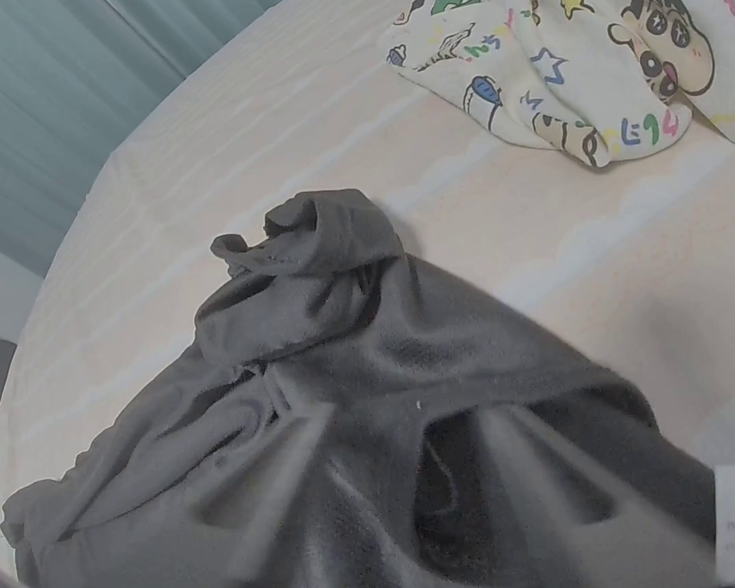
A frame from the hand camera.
Query: Along the viewing direction, how far away is the spot at (x=164, y=130) (metres)? A rough figure will do. Reply in plain English.
Result: I'd say 0.63 meters.
Query: Along the viewing direction, how far away is the spot at (x=240, y=166) (metres)? A rough figure will do. Reply in plain English.
Result: I'd say 0.30 meters.
Query: Along the viewing direction, how far away is the spot at (x=86, y=368) (metres)? A rough figure will do. Reply in plain English.
Result: I'd say 0.31 meters.
Query: Along the viewing direction, how far away is the spot at (x=287, y=306) (metres)? A rough figure will do. Reply in plain English.
Result: I'd say 0.14 meters.
Query: Along the viewing direction, how far away is the spot at (x=544, y=257) (metres)? A rough figure will do. Reply in plain English.
Result: I'd say 0.12 meters.
Query: Along the viewing direction, how far away is the spot at (x=105, y=20) (metres)? A rough figure will do. Reply in plain English.
Result: I'd say 0.90 meters.
